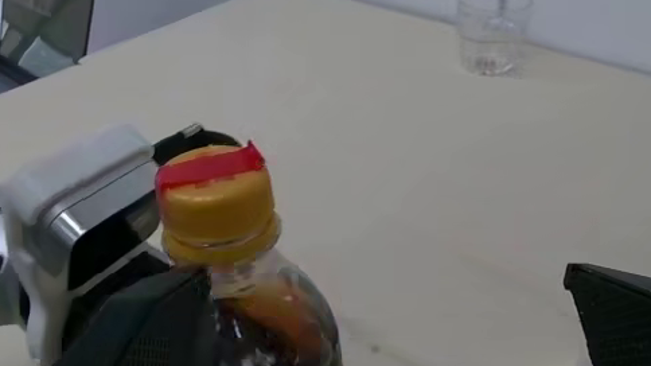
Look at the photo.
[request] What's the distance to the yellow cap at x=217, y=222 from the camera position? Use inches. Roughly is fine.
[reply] Around 5 inches.
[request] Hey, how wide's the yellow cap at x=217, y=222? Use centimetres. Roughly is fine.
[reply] Looks like 3 centimetres.
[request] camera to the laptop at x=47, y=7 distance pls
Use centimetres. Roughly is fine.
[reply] Close to 93 centimetres.
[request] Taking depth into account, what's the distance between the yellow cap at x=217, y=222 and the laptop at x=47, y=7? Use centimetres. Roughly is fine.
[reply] They're about 101 centimetres apart.
